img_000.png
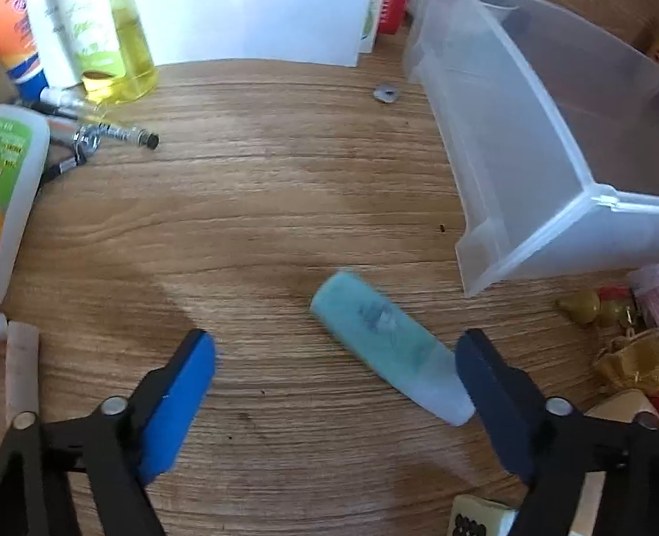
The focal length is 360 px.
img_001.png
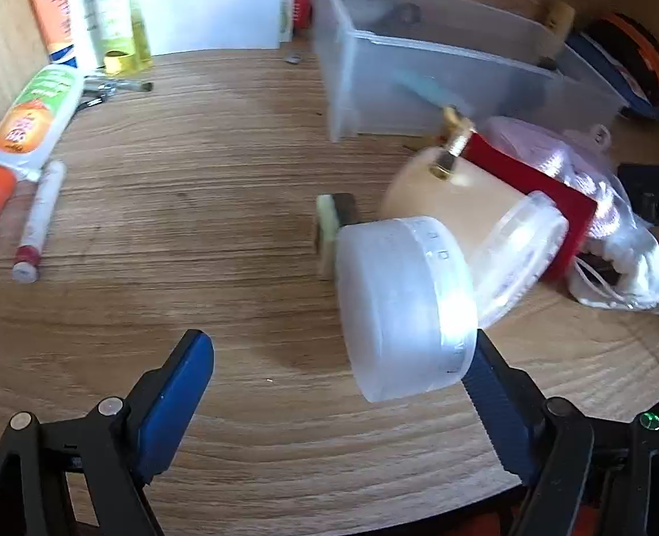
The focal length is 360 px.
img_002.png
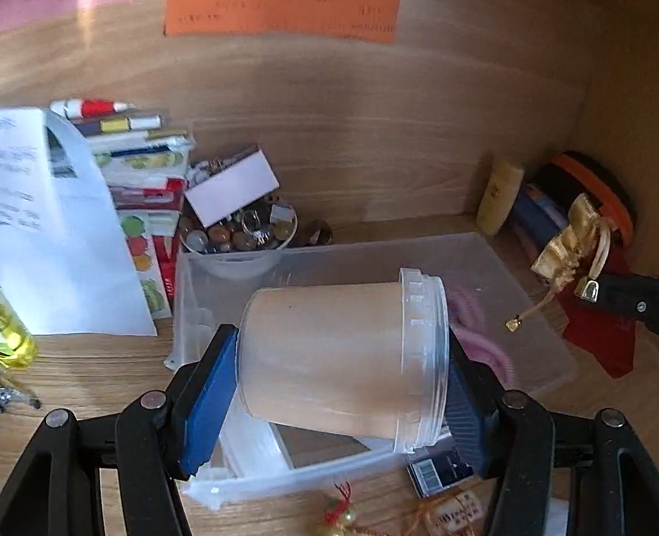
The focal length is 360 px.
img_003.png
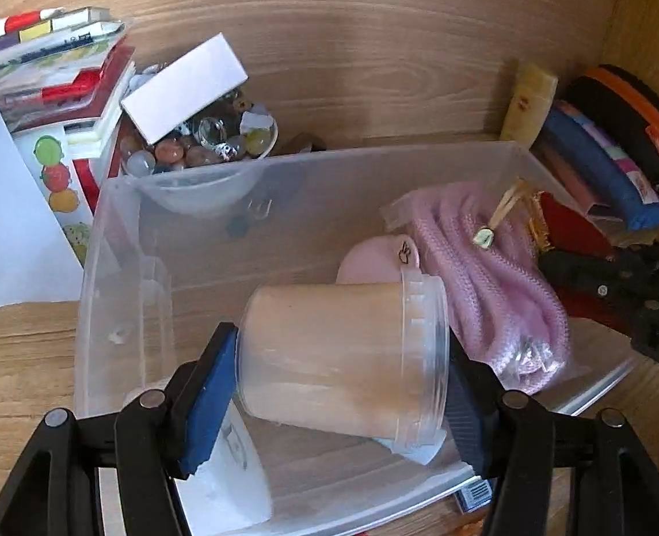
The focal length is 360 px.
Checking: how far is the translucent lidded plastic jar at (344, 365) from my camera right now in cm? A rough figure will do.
Roughly 10 centimeters from the viewpoint.
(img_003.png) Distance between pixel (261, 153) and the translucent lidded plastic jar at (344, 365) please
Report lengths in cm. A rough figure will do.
Somewhere around 15 centimeters.
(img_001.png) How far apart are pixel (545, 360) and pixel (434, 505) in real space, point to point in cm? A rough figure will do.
Somewhere around 9 centimeters.
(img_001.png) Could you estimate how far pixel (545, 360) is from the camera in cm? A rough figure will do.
About 15 centimeters from the camera.
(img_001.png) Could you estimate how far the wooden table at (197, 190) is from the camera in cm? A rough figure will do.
I'd say 19 centimeters.
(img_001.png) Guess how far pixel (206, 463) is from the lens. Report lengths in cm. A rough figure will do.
About 12 centimeters from the camera.
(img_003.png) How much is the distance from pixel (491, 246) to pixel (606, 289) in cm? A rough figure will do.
6 centimeters
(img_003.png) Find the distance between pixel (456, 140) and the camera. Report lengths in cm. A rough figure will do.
Close to 34 centimeters.
